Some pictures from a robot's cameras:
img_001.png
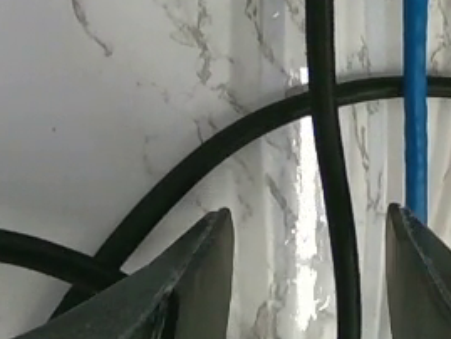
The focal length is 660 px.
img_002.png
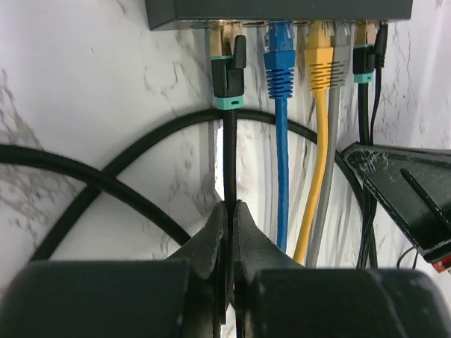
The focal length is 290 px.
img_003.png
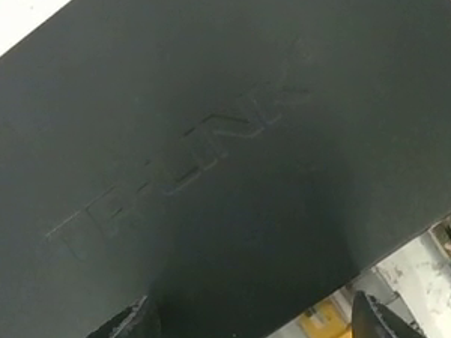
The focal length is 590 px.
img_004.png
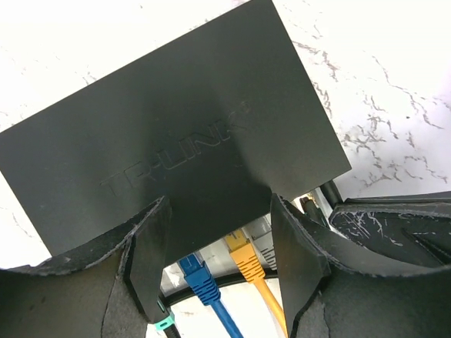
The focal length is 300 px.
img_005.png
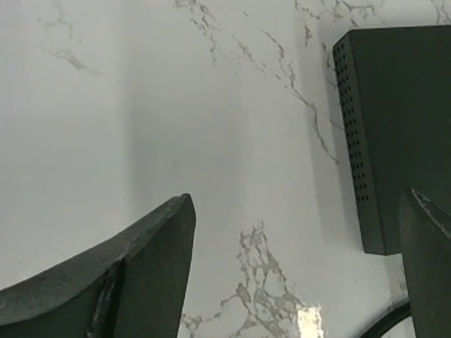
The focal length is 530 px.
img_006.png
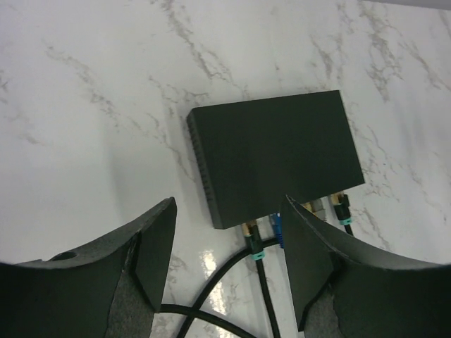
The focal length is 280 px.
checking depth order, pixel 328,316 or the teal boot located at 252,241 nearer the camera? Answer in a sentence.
It's pixel 328,316.
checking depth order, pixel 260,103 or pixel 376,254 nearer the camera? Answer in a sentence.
I'd say pixel 376,254.
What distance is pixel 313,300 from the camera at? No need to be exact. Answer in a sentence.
It's roughly 9 cm from the lens.
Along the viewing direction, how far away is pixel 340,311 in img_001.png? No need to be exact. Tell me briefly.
Approximately 16 cm.
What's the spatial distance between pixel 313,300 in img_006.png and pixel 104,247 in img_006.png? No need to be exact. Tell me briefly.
About 7 cm.
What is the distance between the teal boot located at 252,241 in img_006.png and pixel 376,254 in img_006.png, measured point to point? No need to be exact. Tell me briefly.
Around 16 cm, point to point.
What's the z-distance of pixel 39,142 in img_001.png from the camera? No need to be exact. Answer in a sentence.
I'd say 14 cm.
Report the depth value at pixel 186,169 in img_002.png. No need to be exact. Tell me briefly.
Roughly 14 cm from the viewpoint.
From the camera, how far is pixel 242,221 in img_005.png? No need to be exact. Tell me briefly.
24 cm.
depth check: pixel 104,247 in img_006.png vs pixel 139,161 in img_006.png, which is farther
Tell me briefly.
Pixel 139,161 in img_006.png, by depth.
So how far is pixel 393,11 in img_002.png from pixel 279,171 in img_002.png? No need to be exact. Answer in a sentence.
They're about 11 cm apart.
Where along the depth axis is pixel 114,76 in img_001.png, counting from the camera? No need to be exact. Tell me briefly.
About 14 cm.
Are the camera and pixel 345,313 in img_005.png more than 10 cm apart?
yes
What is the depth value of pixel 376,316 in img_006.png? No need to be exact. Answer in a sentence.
I'd say 6 cm.
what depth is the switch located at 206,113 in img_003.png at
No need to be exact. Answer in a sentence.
I'd say 15 cm.
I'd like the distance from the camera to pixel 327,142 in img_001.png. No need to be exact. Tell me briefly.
14 cm or so.
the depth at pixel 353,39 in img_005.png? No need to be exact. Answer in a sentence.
The camera is 22 cm from pixel 353,39 in img_005.png.
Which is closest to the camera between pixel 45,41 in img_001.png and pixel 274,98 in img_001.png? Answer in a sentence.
I'd say pixel 45,41 in img_001.png.
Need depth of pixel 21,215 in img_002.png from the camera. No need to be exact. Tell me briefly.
10 cm or so.
